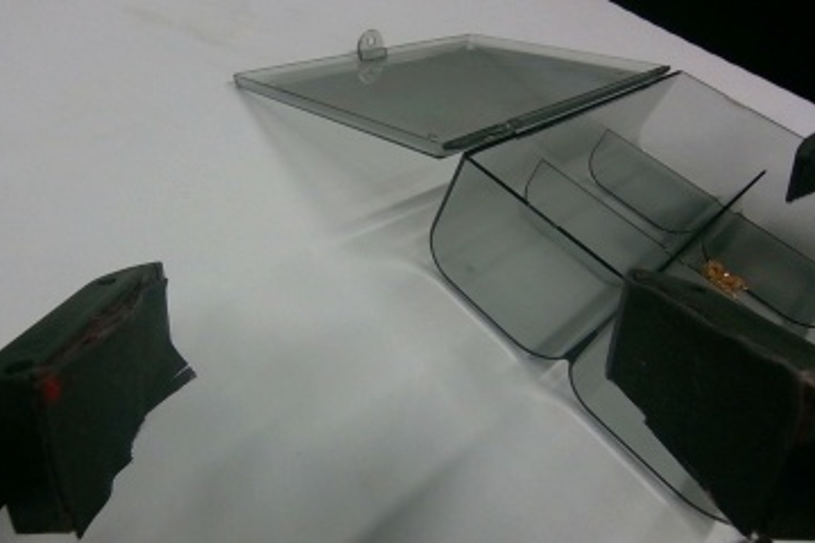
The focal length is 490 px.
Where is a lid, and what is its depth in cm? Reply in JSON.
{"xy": [435, 80], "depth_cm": 27.2}
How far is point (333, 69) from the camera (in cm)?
26.1
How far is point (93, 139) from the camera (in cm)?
18.4
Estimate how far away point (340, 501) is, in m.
0.12
